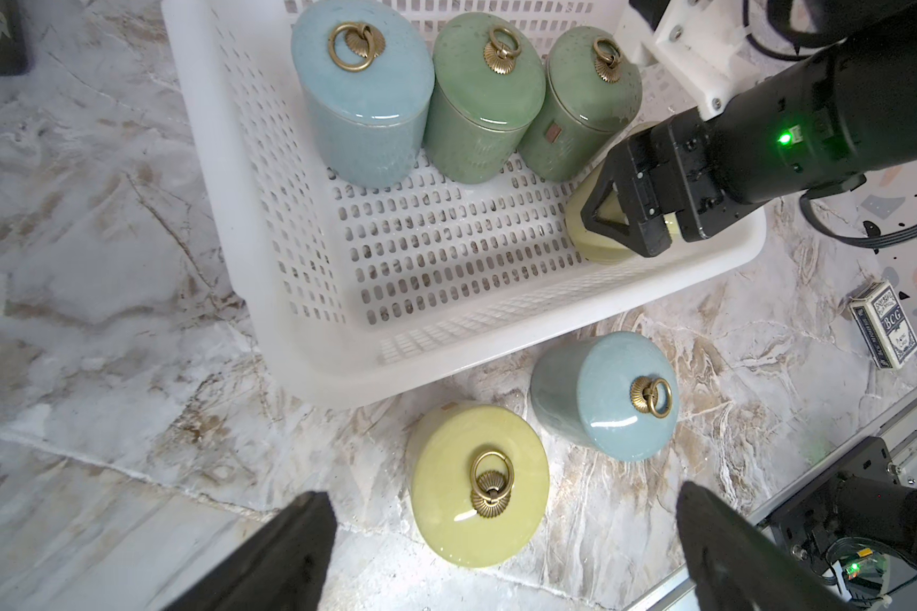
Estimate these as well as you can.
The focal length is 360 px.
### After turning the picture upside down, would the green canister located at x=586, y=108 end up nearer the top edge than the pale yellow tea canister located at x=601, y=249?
no

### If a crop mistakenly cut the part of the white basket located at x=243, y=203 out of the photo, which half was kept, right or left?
right

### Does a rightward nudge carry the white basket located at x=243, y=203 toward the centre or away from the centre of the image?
toward the centre

